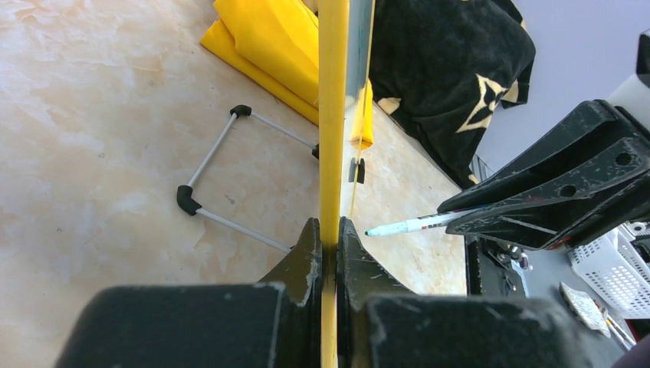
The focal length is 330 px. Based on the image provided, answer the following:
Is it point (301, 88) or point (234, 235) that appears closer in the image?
point (234, 235)

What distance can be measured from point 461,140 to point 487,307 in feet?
2.14

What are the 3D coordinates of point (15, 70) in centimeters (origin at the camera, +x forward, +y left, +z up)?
(23.5, 22.5, 8.1)

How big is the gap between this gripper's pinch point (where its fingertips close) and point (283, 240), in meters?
0.16

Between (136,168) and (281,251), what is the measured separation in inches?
5.25

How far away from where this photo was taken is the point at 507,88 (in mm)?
644

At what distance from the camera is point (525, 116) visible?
80.7 centimetres

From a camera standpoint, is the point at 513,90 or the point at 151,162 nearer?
the point at 151,162

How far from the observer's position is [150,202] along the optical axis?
0.793 feet

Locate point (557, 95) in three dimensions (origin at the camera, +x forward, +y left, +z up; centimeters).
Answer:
(76.0, -52.7, 20.5)

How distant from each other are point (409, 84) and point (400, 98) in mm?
37

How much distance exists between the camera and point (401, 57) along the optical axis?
594 mm

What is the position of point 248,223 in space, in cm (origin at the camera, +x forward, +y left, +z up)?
(28.7, 7.1, -3.4)

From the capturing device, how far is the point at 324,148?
8.5cm

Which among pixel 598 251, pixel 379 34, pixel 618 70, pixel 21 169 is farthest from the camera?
pixel 598 251

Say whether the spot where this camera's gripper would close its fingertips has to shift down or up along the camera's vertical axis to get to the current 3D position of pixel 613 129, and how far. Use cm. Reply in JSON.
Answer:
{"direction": "up", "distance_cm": 5.3}

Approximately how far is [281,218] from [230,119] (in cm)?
12.1

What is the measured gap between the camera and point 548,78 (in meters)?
0.75

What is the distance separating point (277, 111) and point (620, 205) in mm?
340

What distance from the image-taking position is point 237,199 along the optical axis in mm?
294

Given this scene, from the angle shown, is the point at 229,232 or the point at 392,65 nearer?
the point at 229,232

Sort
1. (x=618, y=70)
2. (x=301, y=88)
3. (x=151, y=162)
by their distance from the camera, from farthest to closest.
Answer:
1. (x=618, y=70)
2. (x=301, y=88)
3. (x=151, y=162)

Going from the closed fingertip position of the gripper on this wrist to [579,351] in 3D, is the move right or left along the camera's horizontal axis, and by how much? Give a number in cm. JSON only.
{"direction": "right", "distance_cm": 2.3}

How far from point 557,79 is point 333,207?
0.86 meters

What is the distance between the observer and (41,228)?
0.19 metres

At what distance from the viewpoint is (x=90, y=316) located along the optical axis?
1.26 inches

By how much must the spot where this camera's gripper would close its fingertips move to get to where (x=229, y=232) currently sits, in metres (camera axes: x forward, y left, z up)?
(0.121, 0.083, -0.020)
